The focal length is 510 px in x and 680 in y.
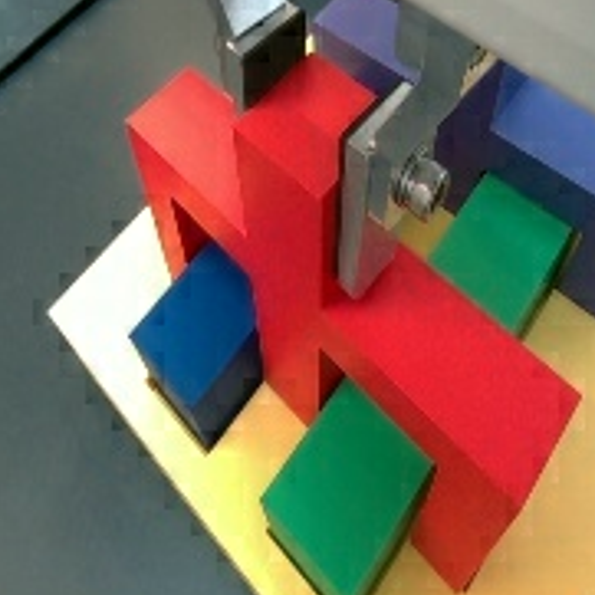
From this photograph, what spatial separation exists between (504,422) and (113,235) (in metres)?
0.264

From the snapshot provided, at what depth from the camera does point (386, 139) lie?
0.115m

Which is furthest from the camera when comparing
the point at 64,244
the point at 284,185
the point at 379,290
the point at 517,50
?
the point at 64,244

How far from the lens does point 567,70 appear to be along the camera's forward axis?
0.067 meters

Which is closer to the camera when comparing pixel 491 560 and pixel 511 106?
pixel 491 560

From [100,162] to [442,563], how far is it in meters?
0.297

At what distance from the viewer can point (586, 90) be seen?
6.6 centimetres

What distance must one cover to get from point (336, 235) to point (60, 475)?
0.653 ft

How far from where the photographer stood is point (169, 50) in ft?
1.313

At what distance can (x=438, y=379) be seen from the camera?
14.0cm

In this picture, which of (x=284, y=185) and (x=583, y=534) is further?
(x=583, y=534)

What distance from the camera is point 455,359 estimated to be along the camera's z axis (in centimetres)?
14.3

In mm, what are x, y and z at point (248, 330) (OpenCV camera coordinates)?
(-18, 9, 189)

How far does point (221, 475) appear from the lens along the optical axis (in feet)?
0.645

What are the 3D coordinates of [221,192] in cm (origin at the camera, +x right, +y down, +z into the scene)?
(-2.6, -2.7, 17.4)

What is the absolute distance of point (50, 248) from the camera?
0.327 meters

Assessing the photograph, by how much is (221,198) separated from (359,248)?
0.060m

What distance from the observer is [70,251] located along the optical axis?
32.4 centimetres

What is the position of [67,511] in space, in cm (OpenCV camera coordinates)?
(-11.6, 8.1, 25.2)

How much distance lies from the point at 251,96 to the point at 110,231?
0.719 ft

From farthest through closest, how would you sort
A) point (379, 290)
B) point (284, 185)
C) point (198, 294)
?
point (198, 294) → point (379, 290) → point (284, 185)

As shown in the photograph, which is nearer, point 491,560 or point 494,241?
point 491,560

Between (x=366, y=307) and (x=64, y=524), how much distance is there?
187 millimetres
